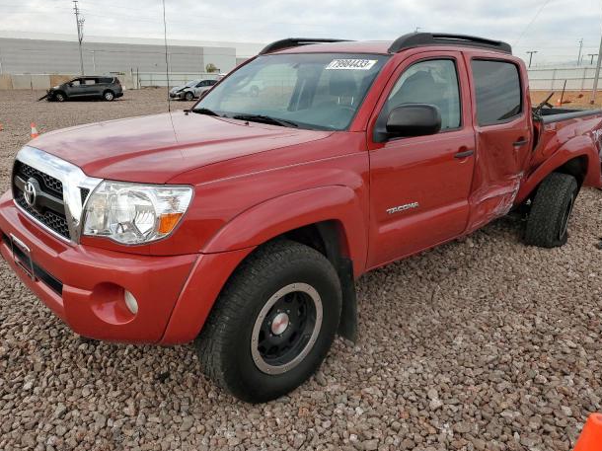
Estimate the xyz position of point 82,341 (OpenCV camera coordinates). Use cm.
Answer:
(-133, 71, 295)

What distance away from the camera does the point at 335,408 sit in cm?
248

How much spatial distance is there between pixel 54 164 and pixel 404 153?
185cm

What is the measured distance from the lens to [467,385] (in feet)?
8.77

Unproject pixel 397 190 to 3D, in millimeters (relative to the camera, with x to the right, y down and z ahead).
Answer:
(563, -202, 2851)

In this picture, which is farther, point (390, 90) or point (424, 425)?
point (390, 90)

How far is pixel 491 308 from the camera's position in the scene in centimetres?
355

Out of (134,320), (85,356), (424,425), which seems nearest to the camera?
(134,320)

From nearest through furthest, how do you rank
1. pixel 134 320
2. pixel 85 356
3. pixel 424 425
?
pixel 134 320 → pixel 424 425 → pixel 85 356

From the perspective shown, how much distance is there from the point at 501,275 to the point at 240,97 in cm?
258

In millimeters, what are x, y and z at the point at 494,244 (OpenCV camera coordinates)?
(1893, 183, 4760)

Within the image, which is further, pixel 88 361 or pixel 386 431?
pixel 88 361

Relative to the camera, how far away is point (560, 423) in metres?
2.39

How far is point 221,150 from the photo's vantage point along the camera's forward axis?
229cm

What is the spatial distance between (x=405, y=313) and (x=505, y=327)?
67cm

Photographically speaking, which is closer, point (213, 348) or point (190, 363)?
point (213, 348)

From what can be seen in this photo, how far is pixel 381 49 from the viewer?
3.06 metres

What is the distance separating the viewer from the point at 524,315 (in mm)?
3447

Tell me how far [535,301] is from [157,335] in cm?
286

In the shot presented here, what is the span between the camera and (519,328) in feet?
10.7

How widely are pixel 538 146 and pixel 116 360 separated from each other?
12.4 feet

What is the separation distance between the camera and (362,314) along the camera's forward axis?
340 centimetres

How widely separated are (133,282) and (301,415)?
3.61ft
